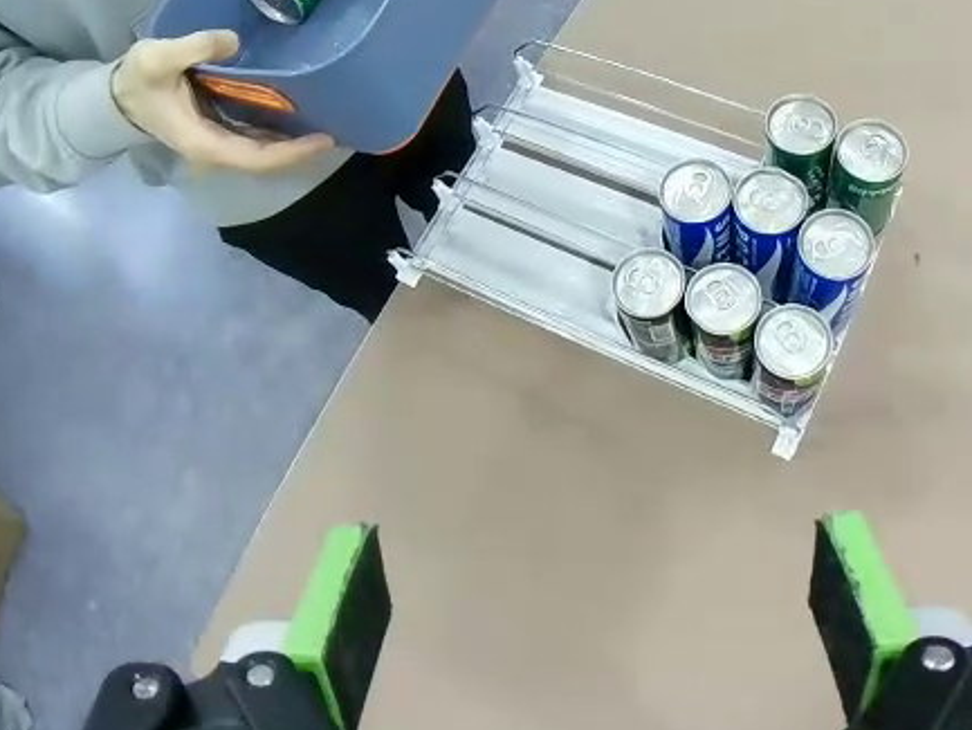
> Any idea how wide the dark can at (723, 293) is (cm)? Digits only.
4.5
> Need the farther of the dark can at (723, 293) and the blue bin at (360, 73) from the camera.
dark can
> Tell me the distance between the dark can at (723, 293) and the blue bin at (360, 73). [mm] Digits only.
273
